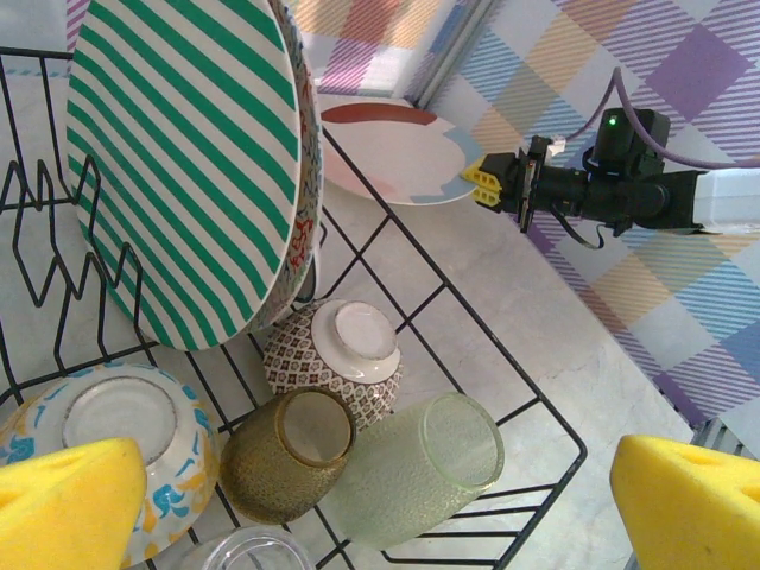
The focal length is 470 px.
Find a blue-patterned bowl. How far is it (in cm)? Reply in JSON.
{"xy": [119, 426], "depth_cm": 23.9}
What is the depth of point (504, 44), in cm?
79.1
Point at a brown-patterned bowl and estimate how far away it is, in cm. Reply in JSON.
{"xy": [337, 349], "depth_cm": 33.5}
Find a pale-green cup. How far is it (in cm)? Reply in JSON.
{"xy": [417, 469], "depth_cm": 25.1}
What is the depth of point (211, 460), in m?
0.28
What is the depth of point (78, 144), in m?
0.36
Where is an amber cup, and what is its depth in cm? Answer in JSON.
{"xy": [284, 457], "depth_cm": 25.3}
